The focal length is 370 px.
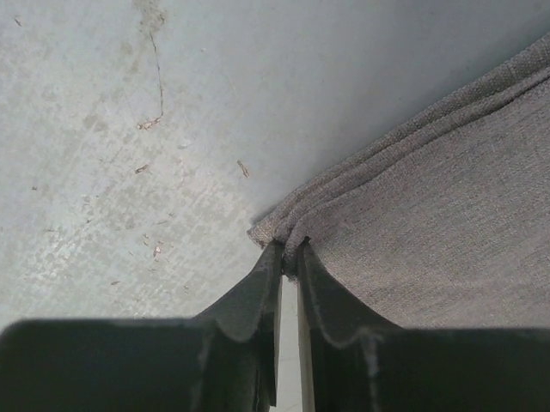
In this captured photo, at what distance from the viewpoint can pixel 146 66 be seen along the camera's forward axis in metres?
0.12

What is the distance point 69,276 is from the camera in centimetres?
16.9

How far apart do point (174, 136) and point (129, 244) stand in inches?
2.18

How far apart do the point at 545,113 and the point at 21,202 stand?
0.20 metres

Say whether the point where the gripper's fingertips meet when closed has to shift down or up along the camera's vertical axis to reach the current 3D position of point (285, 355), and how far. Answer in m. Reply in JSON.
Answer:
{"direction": "down", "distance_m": 0.065}

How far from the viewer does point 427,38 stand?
4.46 inches

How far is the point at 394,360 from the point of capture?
3.1 cm

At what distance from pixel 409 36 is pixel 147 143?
95 mm

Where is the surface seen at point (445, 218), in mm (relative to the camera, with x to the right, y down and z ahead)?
(69, 5, 147)

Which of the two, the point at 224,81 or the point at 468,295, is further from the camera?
the point at 468,295

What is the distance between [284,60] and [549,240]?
13.4cm

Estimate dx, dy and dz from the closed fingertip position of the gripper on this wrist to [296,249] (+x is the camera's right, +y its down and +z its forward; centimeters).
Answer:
(0.3, 0.1, 0.1)

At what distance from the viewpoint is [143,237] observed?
15.7cm

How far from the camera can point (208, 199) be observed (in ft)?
0.48

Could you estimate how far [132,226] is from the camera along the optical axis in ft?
0.51

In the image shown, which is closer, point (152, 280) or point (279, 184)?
point (279, 184)

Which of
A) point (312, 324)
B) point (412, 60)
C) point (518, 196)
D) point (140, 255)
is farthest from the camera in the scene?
point (140, 255)

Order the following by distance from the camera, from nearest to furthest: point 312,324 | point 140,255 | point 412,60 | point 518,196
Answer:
point 312,324 → point 412,60 → point 518,196 → point 140,255

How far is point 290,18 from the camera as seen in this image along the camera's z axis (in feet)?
0.36

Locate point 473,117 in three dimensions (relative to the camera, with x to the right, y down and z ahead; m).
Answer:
(0.069, -0.031, 0.124)

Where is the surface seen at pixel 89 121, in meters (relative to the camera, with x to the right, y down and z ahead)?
(-0.063, -0.029, 0.129)

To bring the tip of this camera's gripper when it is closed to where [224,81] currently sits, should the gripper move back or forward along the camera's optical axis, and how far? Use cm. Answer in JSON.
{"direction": "back", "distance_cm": 2.8}

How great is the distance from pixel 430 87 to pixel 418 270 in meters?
0.08

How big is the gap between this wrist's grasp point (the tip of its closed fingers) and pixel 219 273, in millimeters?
39

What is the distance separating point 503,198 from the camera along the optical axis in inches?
5.56

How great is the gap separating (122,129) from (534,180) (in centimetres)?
15.4

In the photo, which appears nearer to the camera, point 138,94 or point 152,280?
point 138,94
